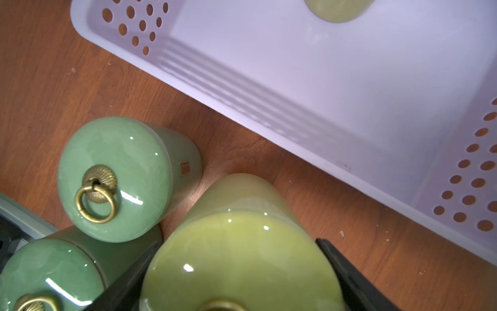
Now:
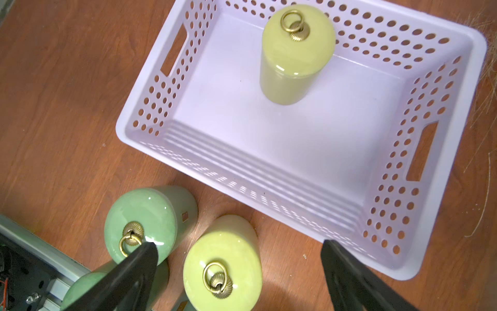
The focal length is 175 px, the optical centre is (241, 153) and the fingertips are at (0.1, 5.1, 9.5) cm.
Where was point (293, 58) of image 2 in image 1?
out of view
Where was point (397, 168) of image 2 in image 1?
out of view
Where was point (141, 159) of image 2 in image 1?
[125, 92]
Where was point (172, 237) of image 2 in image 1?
[164, 194]
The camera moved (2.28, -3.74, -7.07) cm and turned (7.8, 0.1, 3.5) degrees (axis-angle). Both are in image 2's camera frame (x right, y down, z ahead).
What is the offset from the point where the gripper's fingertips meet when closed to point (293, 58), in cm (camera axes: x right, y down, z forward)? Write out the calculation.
In image 1: out of view, so can't triangulate
Estimated depth ≈ 18.6 cm
Right of the camera ≈ 5.6 cm
Down from the camera ≈ -9.4 cm
From the fingertips = (right, down, depth) − fingertips = (5.6, -9.4, 18.6) − (0.1, 5.1, 9.5) = (5.5, -14.5, 9.1) cm
Between the fingers? no
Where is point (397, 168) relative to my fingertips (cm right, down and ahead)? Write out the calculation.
In image 1: out of view, so can't triangulate
Estimated depth ≈ 21.2 cm
Right of the camera ≈ 19.1 cm
Down from the camera ≈ 1.7 cm
From the fingertips = (right, down, depth) − fingertips = (19.1, 1.7, 21.2) − (0.1, 5.1, 9.5) = (19.0, -3.4, 11.7) cm
Between the fingers? no
